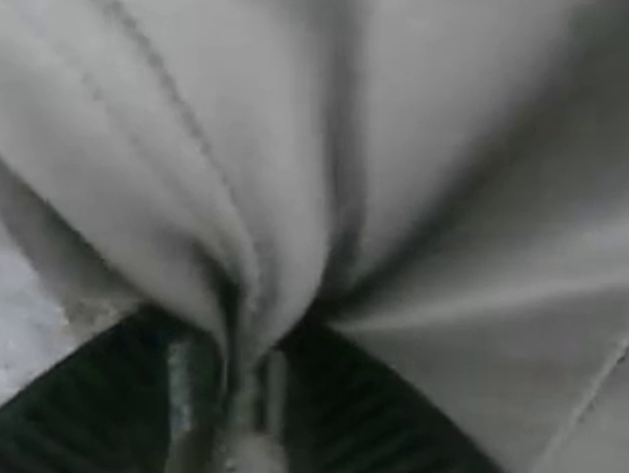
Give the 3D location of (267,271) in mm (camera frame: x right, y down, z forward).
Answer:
(-6, 4, 111)

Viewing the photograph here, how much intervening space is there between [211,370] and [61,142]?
0.131 ft

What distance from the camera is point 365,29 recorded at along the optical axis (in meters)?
0.090

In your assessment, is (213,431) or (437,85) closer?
(437,85)

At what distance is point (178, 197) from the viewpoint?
0.343 ft

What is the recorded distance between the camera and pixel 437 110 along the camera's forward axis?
0.322 ft

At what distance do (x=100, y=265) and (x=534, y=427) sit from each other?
2.53 inches

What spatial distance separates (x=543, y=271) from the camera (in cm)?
11.0

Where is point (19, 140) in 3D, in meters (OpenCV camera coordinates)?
(-0.032, -0.010, 0.098)

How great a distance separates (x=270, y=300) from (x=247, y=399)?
16mm

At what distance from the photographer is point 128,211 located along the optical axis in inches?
4.15

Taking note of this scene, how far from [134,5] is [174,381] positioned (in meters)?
0.051

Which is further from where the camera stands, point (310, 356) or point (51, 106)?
point (310, 356)

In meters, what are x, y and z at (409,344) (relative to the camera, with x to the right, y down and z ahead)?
(0.013, 0.014, 0.122)

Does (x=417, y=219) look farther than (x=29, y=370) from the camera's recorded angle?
No

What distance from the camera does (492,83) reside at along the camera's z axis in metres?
0.096

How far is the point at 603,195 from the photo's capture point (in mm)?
103

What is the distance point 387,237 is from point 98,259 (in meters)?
0.036

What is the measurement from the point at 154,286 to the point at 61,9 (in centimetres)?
3.9

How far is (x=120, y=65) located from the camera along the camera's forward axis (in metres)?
0.093

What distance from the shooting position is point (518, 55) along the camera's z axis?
0.094 meters
